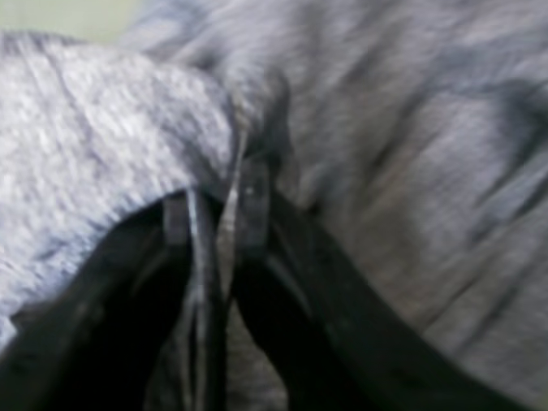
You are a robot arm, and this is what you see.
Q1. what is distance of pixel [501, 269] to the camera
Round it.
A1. Looks like 16 centimeters.

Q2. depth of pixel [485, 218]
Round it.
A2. 17 centimeters or so.

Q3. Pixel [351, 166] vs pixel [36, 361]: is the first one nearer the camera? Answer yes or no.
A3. no

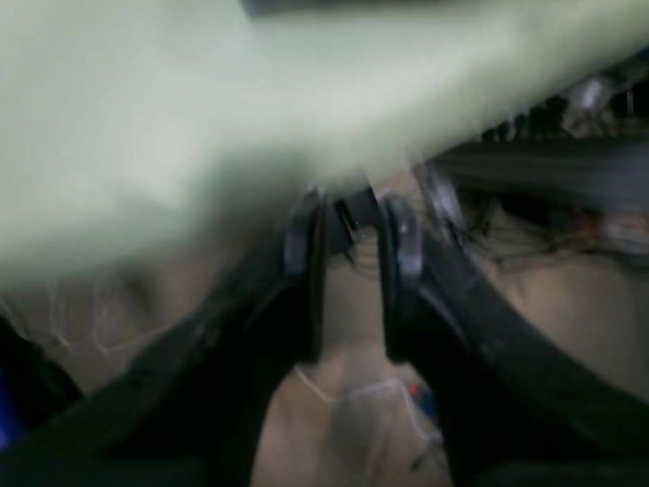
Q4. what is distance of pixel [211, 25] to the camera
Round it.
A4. Looks like 16 centimeters.

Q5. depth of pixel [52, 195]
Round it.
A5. 17 centimeters or so.

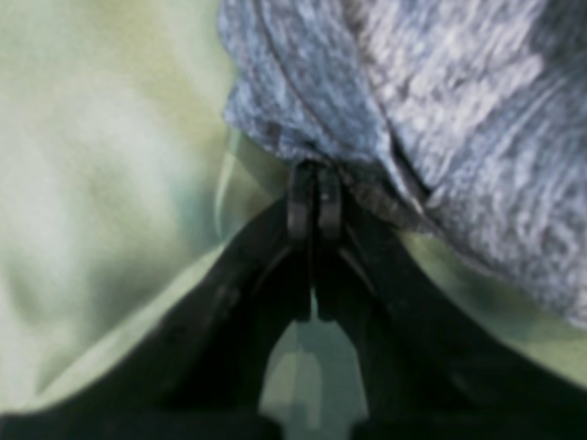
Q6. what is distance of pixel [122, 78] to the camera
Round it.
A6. Looks like 12 centimeters.

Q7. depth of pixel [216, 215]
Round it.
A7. 12 centimeters or so.

